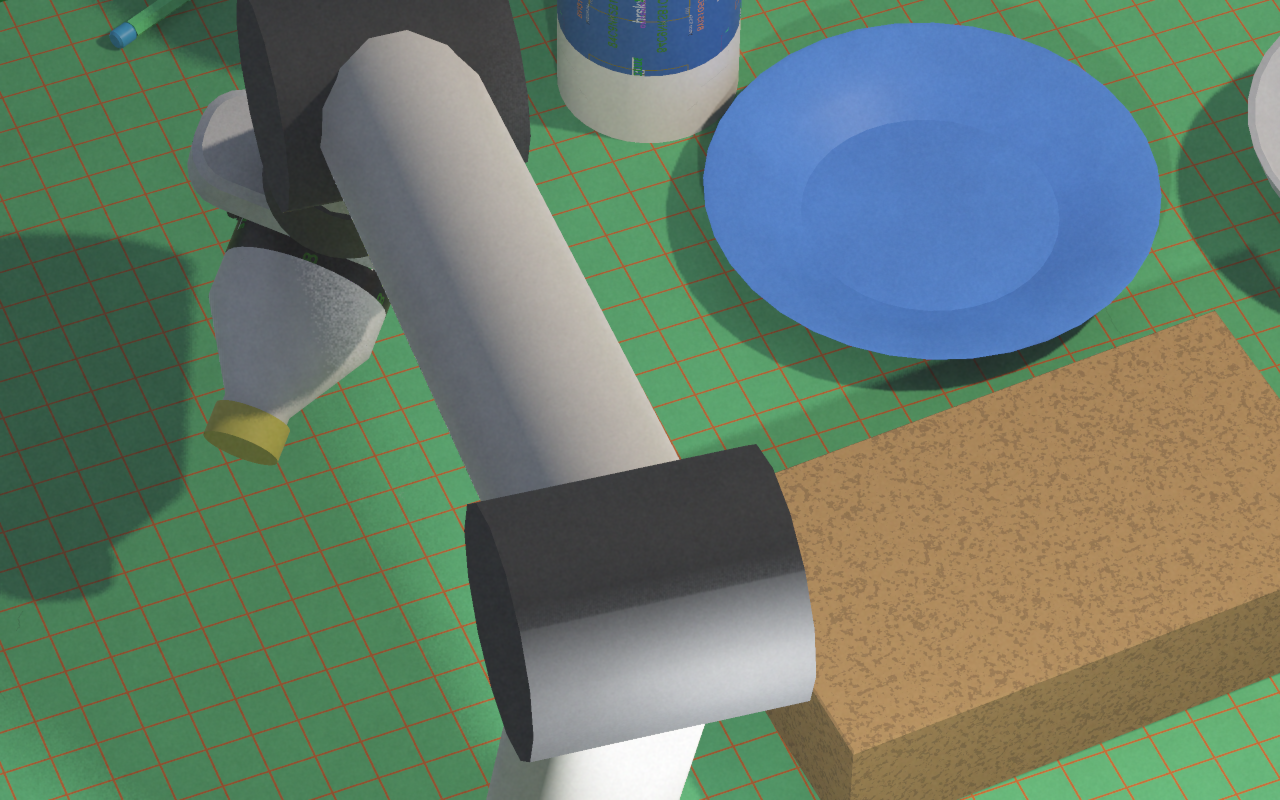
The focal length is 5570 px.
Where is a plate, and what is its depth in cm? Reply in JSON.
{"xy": [932, 191], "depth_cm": 228.5}
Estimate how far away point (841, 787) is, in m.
2.059
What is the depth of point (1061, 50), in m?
2.344
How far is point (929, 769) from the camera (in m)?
2.064
